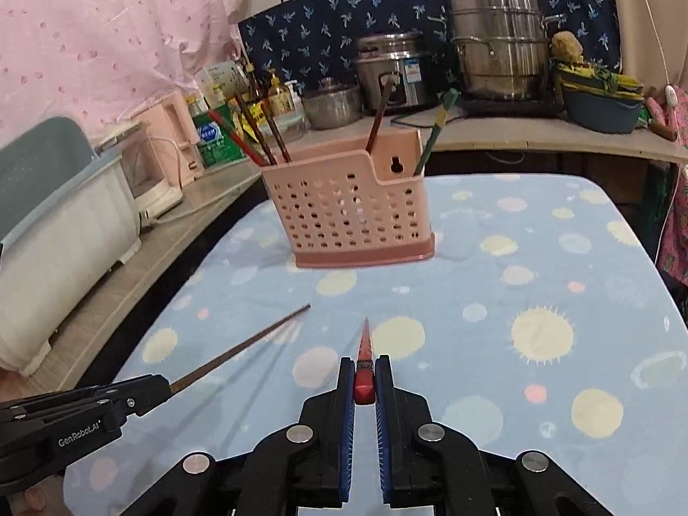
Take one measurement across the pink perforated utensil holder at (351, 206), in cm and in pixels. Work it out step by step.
Actual span ≈ 15.9 cm
Edge pixels: (339, 140), (356, 266)
Apparent span = √((356 − 339)² + (266 − 140)²) = 127 px
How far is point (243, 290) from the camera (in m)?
0.435
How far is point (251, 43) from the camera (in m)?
1.047
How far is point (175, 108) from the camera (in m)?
0.626
